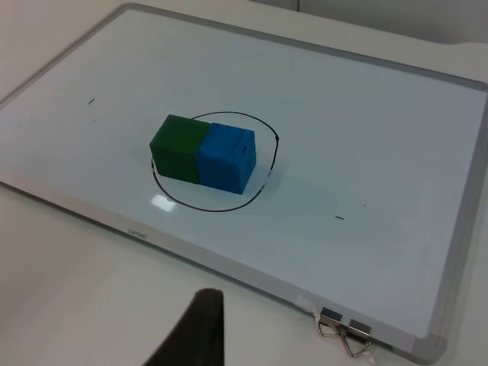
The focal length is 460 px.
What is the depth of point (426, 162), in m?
0.512
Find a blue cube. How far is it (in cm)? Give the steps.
Location: (226, 152)
Endpoints: (218, 188), (233, 126)
Size in the image = √((233 − 218)² + (188 − 126)²) = 64 px
Actual size ≈ 6.7 cm
Distance = focal length × actual size ÷ size in the image = 460 × 6.7 ÷ 64 = 48.2 cm
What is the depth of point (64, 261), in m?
0.451
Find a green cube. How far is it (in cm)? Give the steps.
Location: (175, 144)
Endpoints: (171, 177), (183, 117)
Size in the image = √((183 − 171)² + (177 − 117)²) = 61 px
Actual size ≈ 6.5 cm
Distance = focal length × actual size ÷ size in the image = 460 × 6.5 ÷ 61 = 49.0 cm
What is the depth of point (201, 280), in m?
0.432
